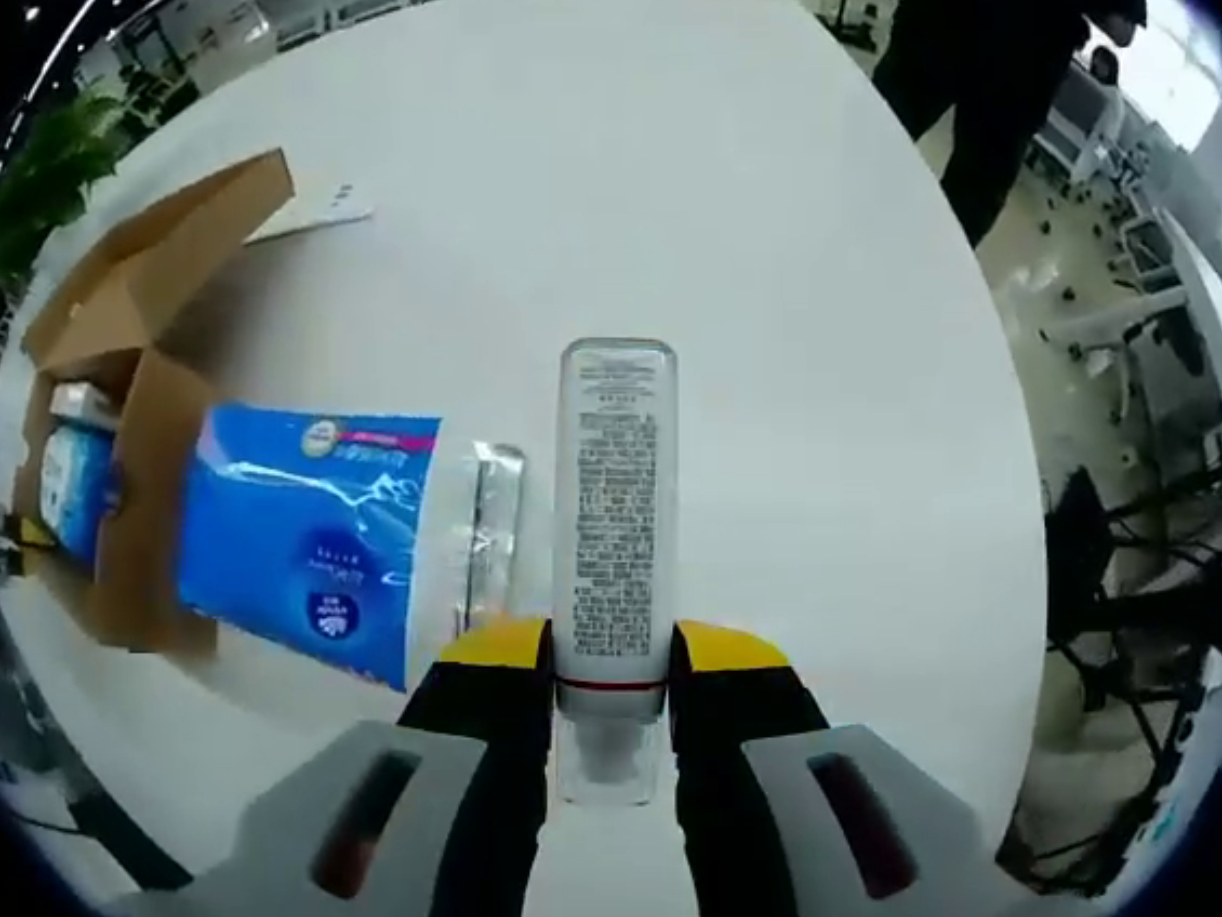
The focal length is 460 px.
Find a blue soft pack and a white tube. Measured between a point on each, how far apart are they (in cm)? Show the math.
Blue soft pack: at (306, 502), depth ≈ 13.6 cm
White tube: at (617, 394), depth ≈ 10.2 cm
Difference across the image ≈ 11.2 cm
Depth difference = 13.6 - 10.2 = 3.4 cm
Total distance = √(difference across the image² + depth difference²) = √(11.2² + 3.4²) = 11.7 cm
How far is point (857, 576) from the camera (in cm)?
17.7
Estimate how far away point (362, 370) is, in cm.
22.9
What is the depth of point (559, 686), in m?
0.095
